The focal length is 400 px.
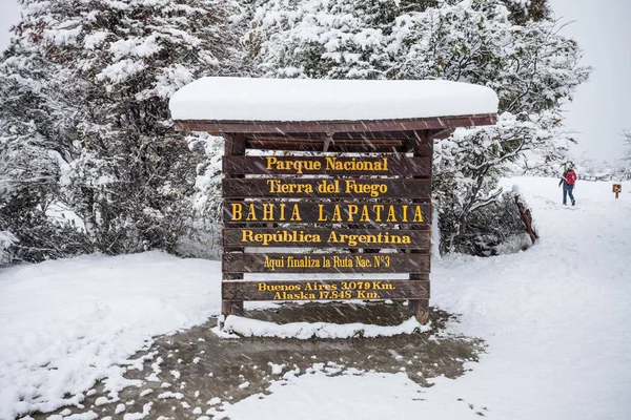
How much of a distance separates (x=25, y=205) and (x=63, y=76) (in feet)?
12.1

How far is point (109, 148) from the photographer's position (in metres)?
10.6

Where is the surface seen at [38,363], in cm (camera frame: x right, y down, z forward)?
(-323, 180, 469)

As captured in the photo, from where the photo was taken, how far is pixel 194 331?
6.21m

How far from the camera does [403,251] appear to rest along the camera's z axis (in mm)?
6918

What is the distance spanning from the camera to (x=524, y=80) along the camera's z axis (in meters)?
10.0

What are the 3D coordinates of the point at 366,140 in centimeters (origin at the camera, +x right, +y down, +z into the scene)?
(90, -123, 708)

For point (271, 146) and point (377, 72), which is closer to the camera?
point (271, 146)

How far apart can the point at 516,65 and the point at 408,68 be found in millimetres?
3044

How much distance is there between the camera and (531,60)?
9945 millimetres

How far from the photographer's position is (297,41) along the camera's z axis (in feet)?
34.2

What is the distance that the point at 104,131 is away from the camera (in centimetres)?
1009

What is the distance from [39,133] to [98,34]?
3.56 m

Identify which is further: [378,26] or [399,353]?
[378,26]

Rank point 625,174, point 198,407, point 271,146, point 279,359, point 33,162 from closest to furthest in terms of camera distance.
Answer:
point 198,407 → point 279,359 → point 271,146 → point 33,162 → point 625,174

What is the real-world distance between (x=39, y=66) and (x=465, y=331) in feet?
40.7

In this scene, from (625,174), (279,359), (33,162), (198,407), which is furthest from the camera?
(625,174)

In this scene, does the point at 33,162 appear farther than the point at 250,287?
Yes

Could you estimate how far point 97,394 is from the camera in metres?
4.46

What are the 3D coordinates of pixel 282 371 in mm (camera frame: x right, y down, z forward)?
(-429, 2092, 5207)

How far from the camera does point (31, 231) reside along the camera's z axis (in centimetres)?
1101

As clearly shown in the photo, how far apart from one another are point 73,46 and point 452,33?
919 centimetres

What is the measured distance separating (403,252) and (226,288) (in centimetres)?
297
